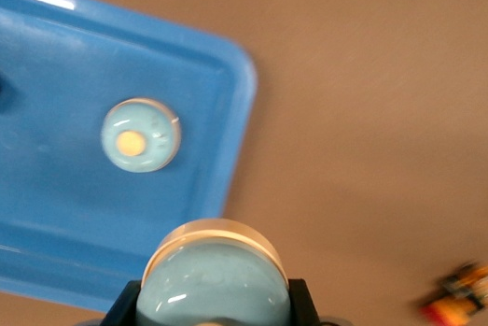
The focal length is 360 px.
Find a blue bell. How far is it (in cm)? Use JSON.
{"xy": [216, 297], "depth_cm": 12.1}
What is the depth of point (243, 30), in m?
0.310
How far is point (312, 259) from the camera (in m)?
0.368
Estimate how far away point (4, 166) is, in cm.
33.2
